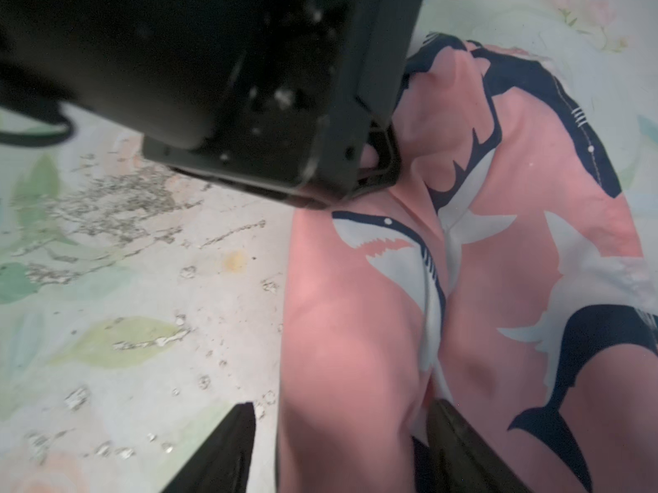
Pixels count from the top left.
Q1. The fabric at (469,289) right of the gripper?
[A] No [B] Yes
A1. [B]

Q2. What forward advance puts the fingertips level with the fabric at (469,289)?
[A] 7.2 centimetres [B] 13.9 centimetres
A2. [A]

